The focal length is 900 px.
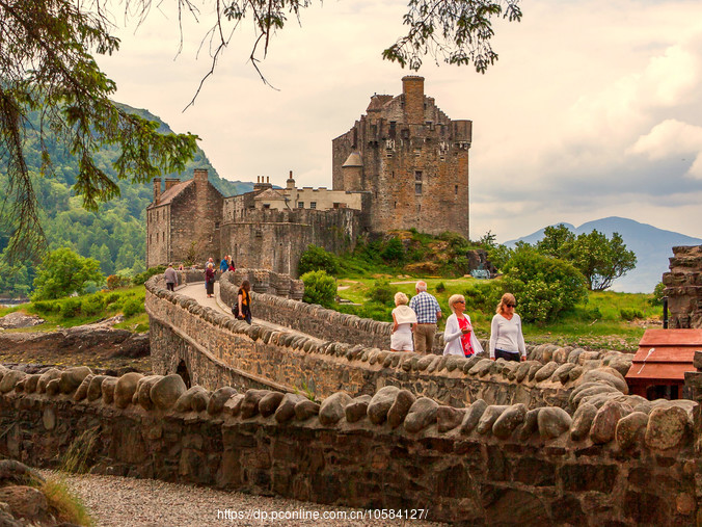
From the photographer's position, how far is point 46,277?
66579mm

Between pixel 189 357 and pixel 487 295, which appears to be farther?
pixel 487 295

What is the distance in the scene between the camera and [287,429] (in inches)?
257

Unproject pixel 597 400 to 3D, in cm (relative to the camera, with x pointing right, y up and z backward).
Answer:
(161, -89, -594)

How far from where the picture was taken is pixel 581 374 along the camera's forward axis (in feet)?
28.4

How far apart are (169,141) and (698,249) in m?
6.67

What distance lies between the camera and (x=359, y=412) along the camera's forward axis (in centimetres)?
630

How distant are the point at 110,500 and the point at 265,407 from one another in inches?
51.1

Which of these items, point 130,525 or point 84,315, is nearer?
point 130,525

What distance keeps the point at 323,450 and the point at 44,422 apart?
2.92 m

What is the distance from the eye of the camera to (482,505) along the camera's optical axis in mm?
5742

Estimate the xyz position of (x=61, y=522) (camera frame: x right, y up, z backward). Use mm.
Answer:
(-1783, -1595, -5496)

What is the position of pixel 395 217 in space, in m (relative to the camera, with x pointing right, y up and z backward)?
(3.50, 3.64, -71.93)

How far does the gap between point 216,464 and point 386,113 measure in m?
67.2

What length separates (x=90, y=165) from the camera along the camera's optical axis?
33.4 feet

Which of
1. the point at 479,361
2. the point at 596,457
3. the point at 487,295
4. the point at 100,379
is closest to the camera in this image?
the point at 596,457

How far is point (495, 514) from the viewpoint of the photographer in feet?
18.7

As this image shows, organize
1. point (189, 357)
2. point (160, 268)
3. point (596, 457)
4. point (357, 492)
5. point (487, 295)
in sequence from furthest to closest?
point (160, 268), point (487, 295), point (189, 357), point (357, 492), point (596, 457)

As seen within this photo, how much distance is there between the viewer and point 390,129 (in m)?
72.7

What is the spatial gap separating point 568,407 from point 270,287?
28.8 m

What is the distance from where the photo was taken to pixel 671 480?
5081 mm

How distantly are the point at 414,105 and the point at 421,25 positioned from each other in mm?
63720

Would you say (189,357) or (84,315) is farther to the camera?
(84,315)
